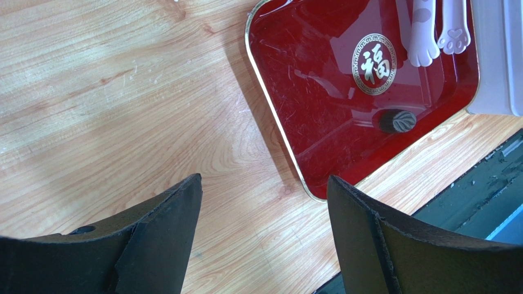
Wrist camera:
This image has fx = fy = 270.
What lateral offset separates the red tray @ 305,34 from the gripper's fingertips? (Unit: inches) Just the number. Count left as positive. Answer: -1.3
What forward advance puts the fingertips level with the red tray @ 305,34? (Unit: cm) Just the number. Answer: 12.6
